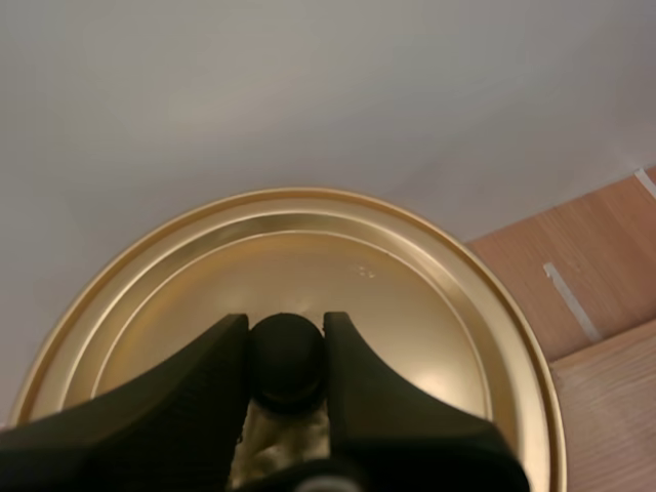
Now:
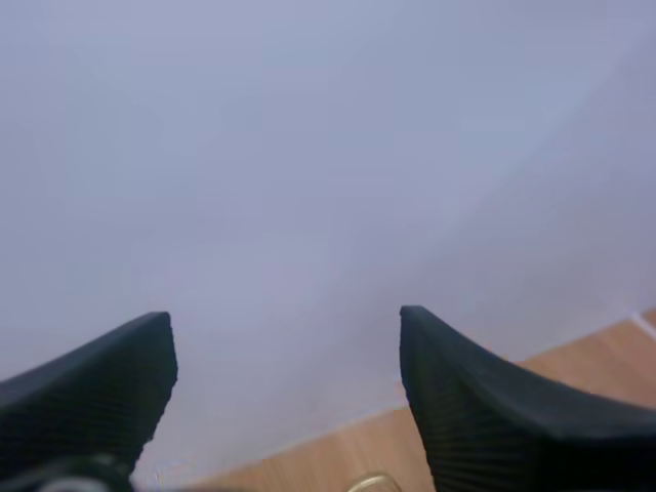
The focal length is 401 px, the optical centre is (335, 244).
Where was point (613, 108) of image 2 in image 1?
out of view
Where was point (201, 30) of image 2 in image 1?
out of view
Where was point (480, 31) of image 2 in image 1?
out of view
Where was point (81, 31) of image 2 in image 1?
out of view
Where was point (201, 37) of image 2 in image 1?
out of view
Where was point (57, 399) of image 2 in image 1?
on the gripper
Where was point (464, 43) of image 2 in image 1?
out of view
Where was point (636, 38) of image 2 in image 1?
out of view
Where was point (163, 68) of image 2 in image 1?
out of view
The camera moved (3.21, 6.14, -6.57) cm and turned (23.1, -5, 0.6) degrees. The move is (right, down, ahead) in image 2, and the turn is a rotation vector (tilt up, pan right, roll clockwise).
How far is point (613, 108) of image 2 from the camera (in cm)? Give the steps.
Same point in image 1: out of view, so can't triangulate
Depth ≈ 31.7 cm
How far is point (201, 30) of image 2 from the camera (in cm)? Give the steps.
Same point in image 1: out of view, so can't triangulate
Depth ≈ 19.4 cm
